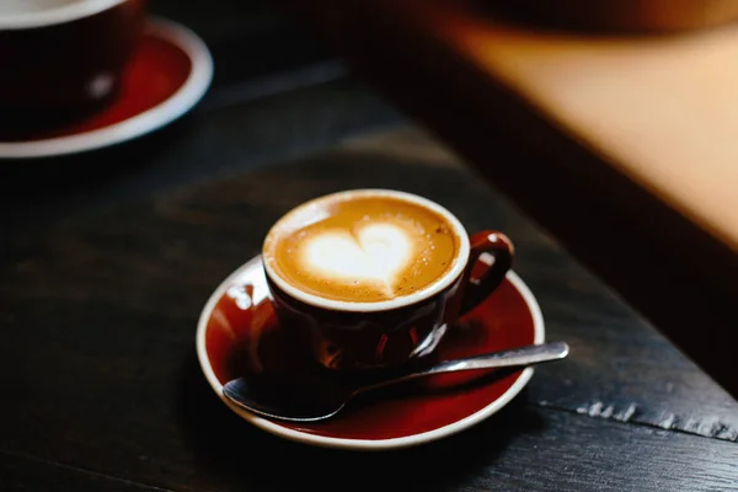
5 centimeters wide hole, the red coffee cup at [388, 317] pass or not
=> Nope
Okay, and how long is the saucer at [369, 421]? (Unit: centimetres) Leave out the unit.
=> 14.0
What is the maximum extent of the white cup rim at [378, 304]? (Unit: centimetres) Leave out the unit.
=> 8.2
